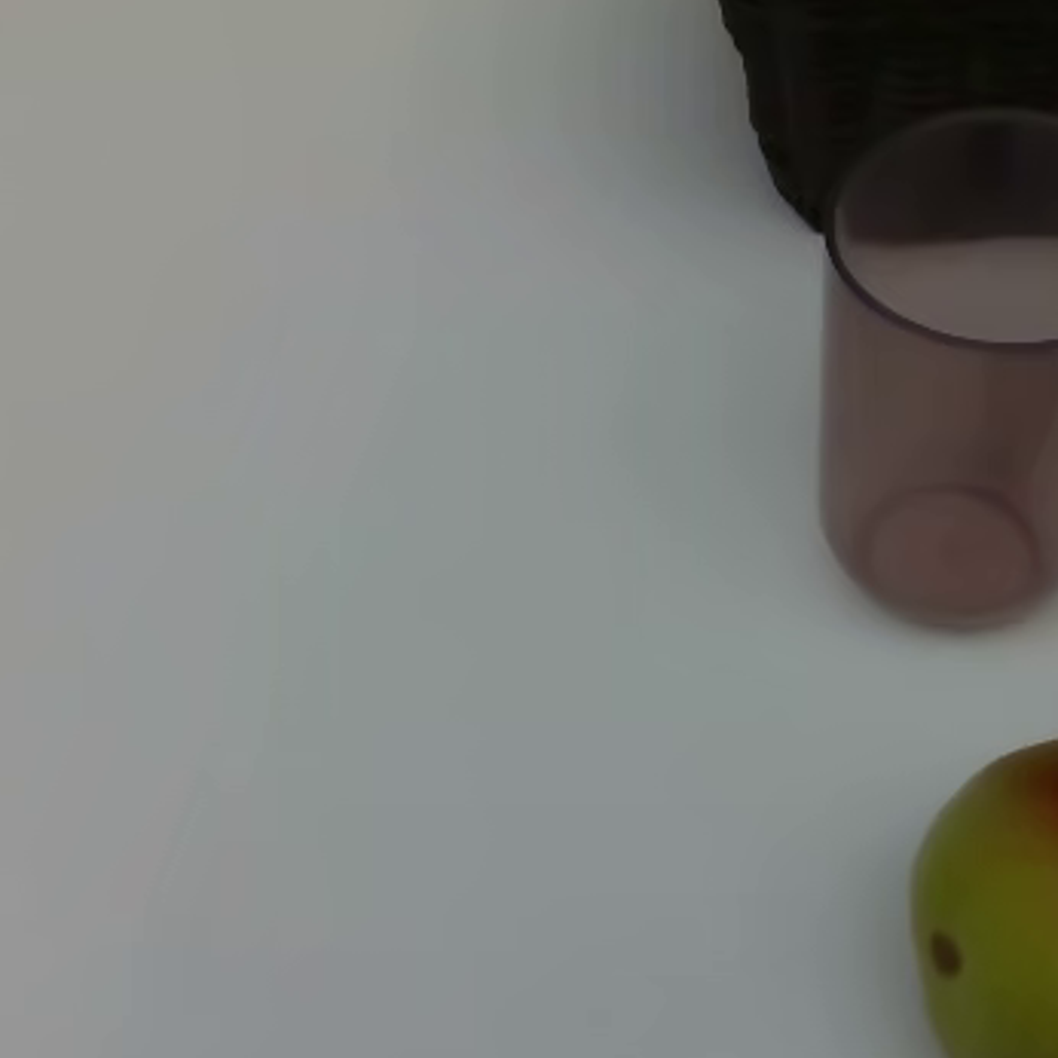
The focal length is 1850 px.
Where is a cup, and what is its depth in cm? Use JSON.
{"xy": [1010, 246], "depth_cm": 38.9}
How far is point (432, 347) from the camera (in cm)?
48.3
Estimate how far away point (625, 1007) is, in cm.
38.1
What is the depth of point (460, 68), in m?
0.544
